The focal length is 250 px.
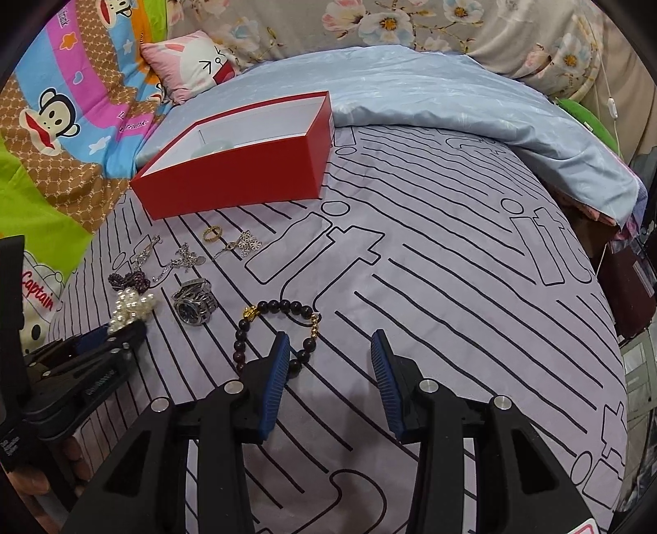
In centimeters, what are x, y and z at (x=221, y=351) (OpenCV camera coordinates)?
(-7.5, 5.1, 15.9)

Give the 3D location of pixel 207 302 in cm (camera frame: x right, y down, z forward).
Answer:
(-9.1, 2.0, 17.5)

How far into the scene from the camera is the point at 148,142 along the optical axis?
41.9cm

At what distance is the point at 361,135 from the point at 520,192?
218 millimetres

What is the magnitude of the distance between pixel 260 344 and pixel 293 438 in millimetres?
65

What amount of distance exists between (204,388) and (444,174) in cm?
29.2

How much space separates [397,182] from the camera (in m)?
0.24

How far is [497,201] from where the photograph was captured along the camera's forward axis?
0.669 ft

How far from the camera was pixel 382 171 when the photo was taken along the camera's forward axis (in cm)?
24.9

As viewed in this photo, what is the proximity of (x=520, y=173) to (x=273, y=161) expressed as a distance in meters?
0.29

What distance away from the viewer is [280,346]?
106mm

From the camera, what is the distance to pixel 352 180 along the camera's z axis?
24.6 centimetres

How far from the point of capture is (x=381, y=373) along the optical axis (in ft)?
0.32

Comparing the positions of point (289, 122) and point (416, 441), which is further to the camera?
point (289, 122)

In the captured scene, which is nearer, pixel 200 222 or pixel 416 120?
pixel 200 222

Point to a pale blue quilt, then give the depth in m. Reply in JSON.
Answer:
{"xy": [431, 95], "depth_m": 0.344}

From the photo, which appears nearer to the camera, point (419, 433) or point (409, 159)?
point (419, 433)

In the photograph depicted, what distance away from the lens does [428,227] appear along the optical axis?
0.643 ft

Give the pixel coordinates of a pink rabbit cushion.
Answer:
(192, 66)
